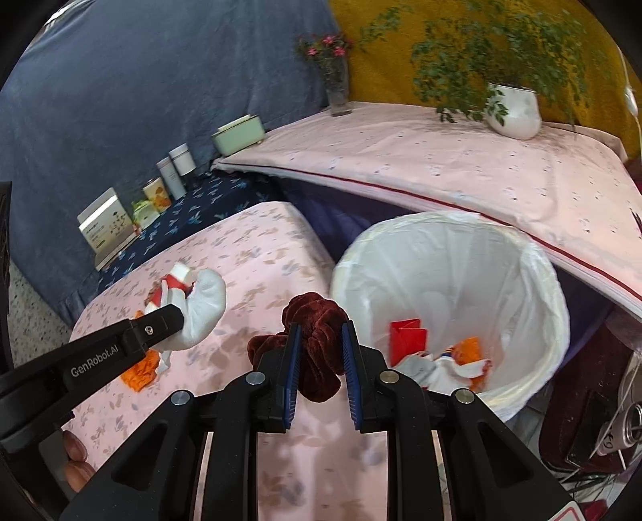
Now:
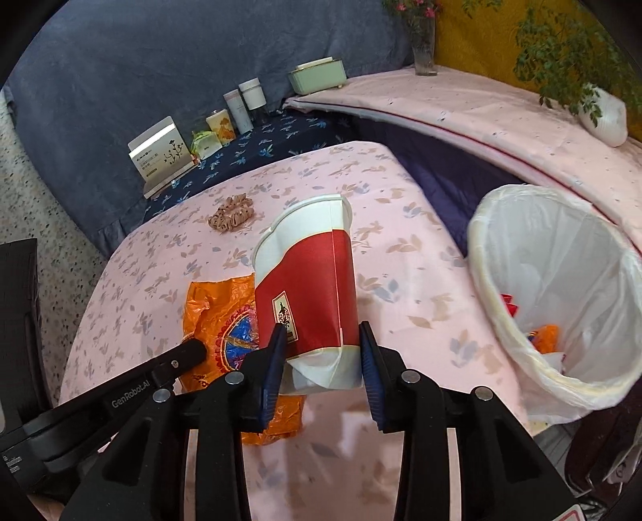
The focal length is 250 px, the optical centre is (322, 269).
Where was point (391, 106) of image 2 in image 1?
[292, 162]
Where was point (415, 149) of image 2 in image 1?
[327, 194]
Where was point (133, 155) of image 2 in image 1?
[82, 228]
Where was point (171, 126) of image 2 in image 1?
[114, 198]
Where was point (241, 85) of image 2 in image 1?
[171, 152]
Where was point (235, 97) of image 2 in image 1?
[167, 165]
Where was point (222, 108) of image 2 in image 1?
[156, 177]
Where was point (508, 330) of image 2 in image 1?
hidden
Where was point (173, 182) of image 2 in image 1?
[119, 254]
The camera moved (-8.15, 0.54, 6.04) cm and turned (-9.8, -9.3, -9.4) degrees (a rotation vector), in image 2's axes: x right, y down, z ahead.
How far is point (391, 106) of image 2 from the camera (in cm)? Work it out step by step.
In image 1: (292, 162)
Lens distortion: too large to triangulate
Estimated depth ≈ 42.1 cm
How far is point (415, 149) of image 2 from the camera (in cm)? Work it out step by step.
In image 1: (327, 194)
Lens distortion: too large to triangulate
Estimated depth ≈ 59.6 cm
